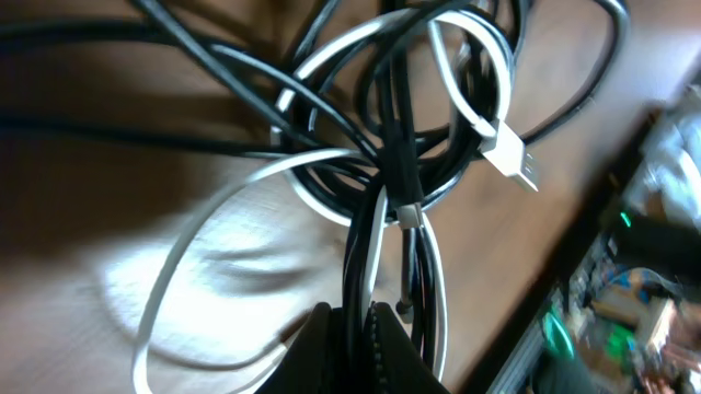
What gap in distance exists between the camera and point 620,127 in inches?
15.55

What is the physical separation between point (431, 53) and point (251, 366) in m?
0.157

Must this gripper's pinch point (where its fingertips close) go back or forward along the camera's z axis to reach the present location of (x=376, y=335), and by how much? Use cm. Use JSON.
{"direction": "back", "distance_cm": 2.0}

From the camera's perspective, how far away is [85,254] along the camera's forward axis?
0.095 meters

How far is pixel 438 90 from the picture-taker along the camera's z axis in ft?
0.567

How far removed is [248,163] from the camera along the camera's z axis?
0.119m

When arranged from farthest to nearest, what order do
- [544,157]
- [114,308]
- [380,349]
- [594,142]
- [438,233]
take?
[594,142], [544,157], [438,233], [114,308], [380,349]

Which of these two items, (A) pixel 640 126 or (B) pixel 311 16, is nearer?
(B) pixel 311 16

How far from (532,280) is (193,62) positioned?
349mm

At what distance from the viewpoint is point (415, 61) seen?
6.22 inches

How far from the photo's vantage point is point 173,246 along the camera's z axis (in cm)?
11.0

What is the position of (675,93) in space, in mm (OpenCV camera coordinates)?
(490, -159, 536)

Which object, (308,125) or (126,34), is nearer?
(126,34)

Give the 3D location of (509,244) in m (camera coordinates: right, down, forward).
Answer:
(0.124, 0.037, 0.282)

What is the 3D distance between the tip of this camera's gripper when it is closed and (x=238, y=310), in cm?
5.7

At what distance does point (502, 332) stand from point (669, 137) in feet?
1.151

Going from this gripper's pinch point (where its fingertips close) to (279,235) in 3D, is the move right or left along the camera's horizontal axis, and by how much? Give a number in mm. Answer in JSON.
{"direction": "left", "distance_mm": 27}

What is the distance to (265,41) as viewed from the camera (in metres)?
0.111

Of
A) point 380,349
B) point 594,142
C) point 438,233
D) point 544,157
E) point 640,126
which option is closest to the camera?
point 380,349

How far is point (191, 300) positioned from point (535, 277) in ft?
1.066

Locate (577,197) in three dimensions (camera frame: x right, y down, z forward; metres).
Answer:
(0.232, -0.001, 0.365)

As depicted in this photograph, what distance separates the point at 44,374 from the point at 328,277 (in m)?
0.097

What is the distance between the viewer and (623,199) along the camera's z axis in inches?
14.69

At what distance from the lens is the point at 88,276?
97mm

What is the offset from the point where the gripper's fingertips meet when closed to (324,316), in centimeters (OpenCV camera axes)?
(-0.6, -0.6, -1.2)

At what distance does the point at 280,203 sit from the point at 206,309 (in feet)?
0.148

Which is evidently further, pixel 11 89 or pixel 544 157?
pixel 544 157
